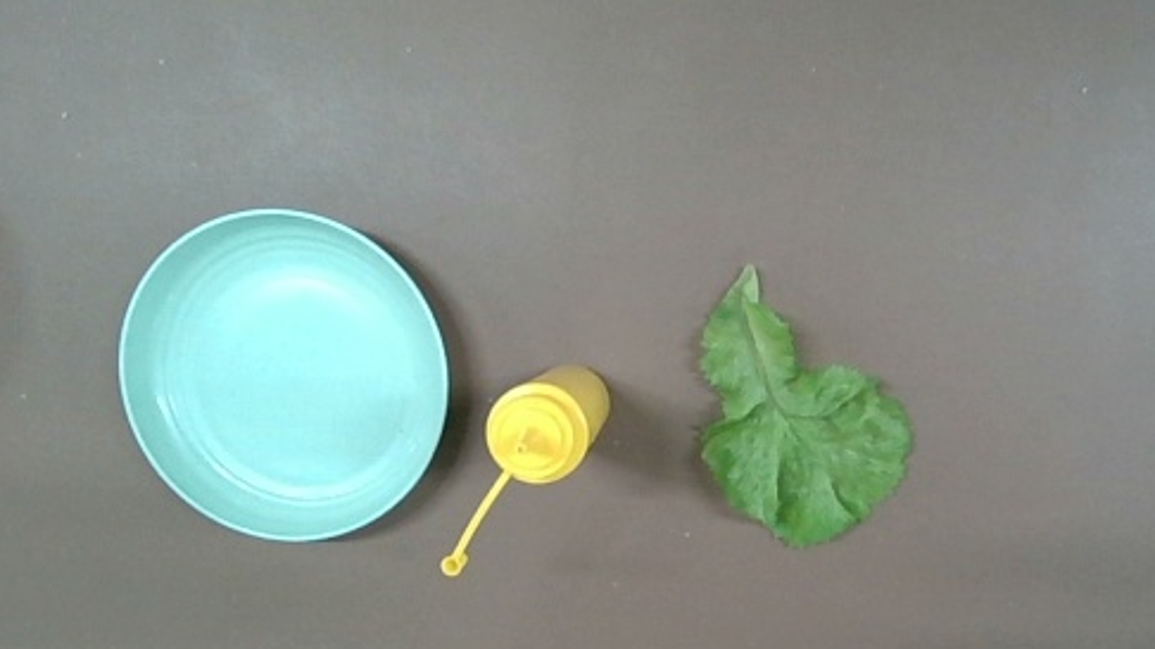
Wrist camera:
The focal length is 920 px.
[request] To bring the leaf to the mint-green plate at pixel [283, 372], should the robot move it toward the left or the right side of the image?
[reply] Left
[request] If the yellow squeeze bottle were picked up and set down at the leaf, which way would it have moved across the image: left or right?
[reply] Right
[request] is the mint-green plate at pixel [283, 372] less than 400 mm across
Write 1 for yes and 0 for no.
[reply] 1
